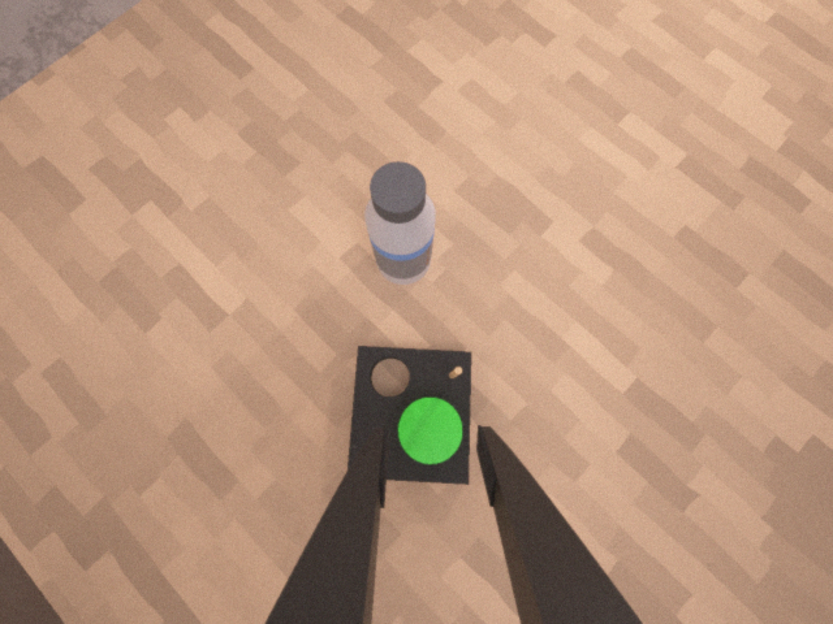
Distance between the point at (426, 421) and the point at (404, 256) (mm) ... 106
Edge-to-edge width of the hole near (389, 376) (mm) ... 28
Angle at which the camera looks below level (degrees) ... 77
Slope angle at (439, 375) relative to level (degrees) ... 0
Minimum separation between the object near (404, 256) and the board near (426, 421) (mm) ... 51
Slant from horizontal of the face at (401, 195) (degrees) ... 0
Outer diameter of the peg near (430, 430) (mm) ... 41
